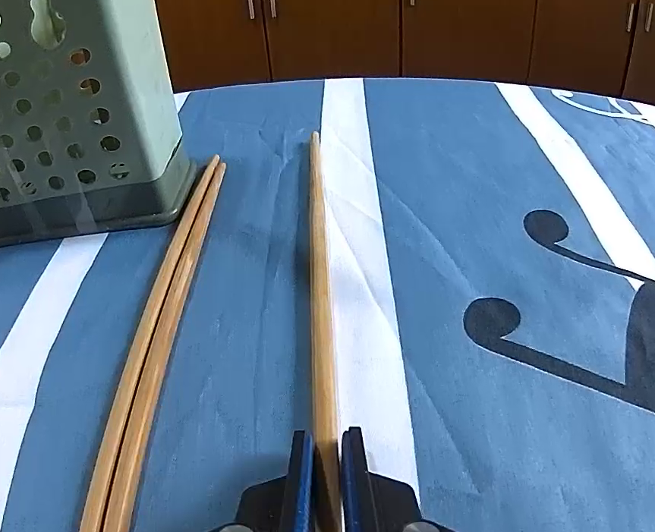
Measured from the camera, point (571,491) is 11.0 cm away.
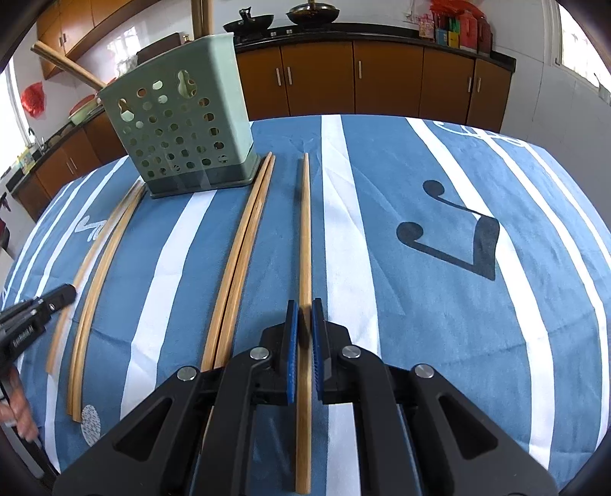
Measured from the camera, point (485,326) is 10.9 cm away.
